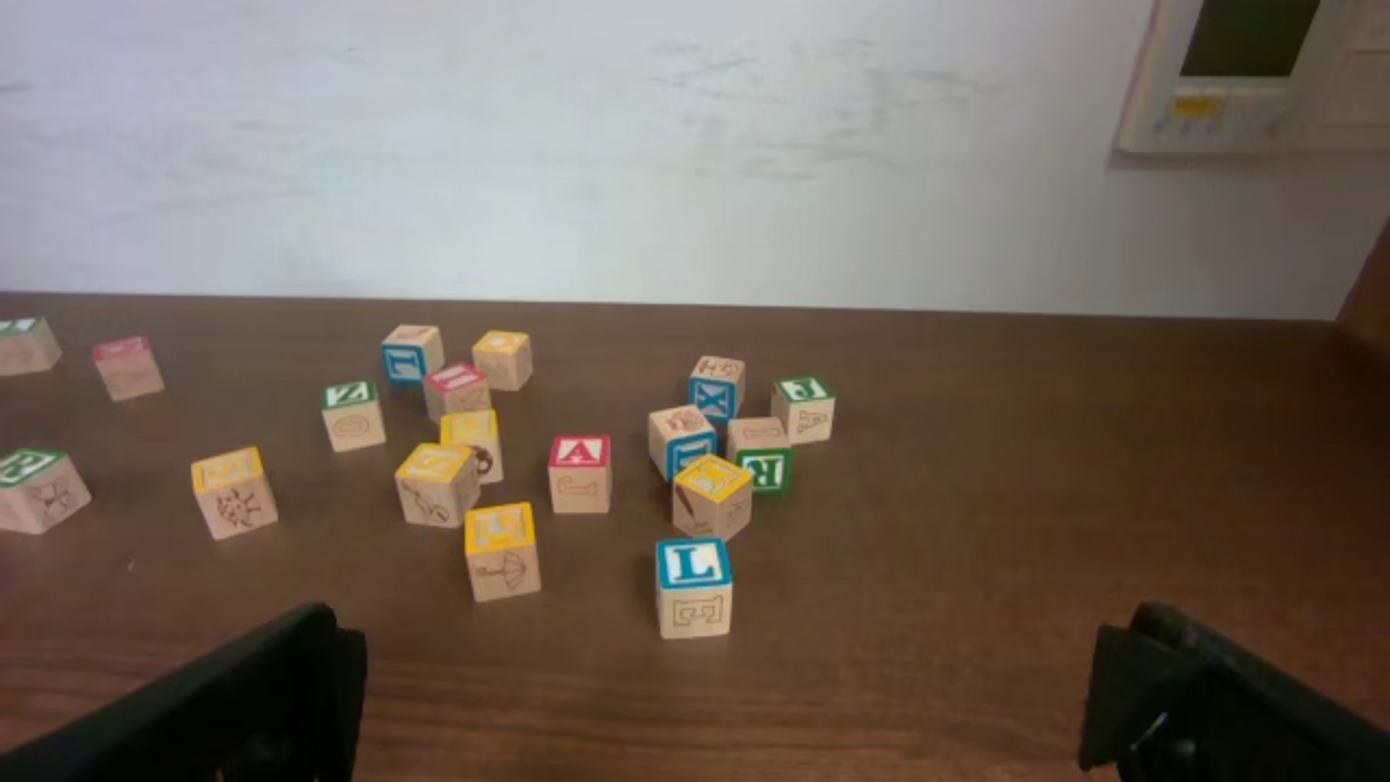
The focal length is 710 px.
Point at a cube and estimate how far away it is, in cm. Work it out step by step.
Location: (46, 492)
Edges: (45, 450), (45, 531)
Size in pixels = 531 − 450 = 81 px
True size ≈ 4.2 cm
Distance = focal length × true size / size in pixels = 710 × 4.2 / 81 = 36.8 cm
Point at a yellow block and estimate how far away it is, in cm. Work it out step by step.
Location: (500, 528)
Edges: (465, 533), (534, 523)
Size in pixels = √((534 − 465)² + (533 − 523)²) = 70 px
True size ≈ 3.1 cm
Distance = focal length × true size / size in pixels = 710 × 3.1 / 70 = 31.4 cm
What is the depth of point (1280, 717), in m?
0.065
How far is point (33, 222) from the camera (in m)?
0.609
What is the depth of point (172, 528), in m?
0.365
